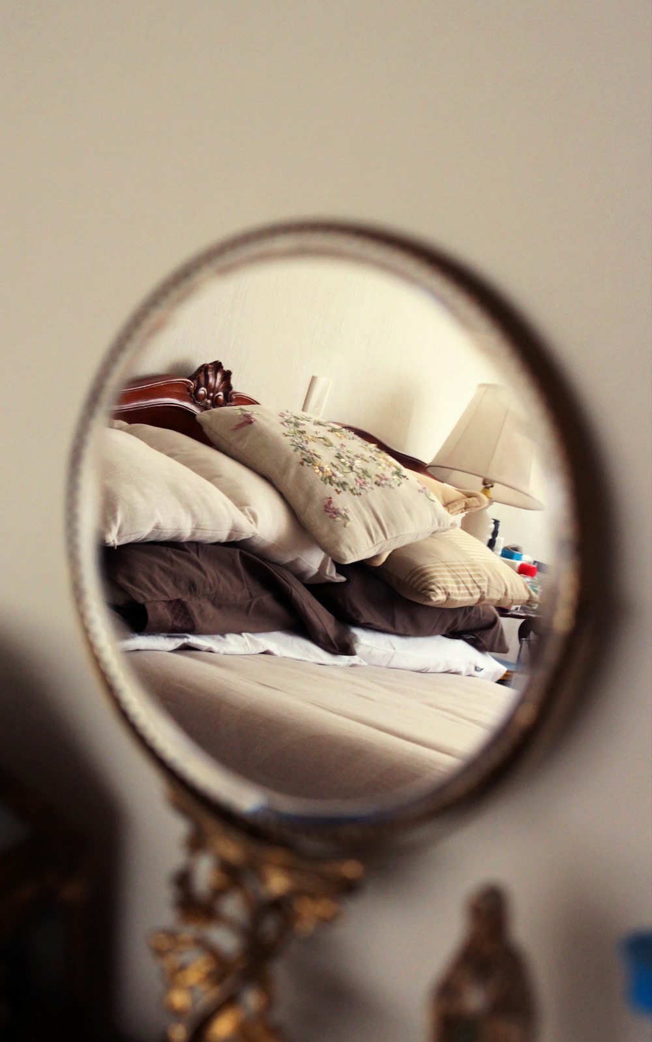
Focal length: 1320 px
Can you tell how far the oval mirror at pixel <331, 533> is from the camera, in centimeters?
Around 50.5 centimeters.
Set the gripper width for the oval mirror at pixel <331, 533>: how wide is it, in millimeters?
Around 194 millimeters.
